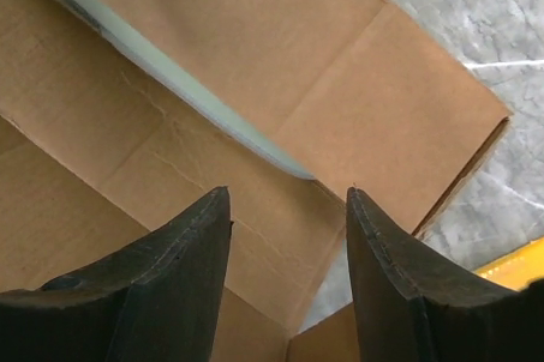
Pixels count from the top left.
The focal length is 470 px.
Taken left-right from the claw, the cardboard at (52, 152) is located 9.9 cm to the left.
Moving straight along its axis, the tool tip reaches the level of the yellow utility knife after 3.5 cm.
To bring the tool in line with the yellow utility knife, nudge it right.
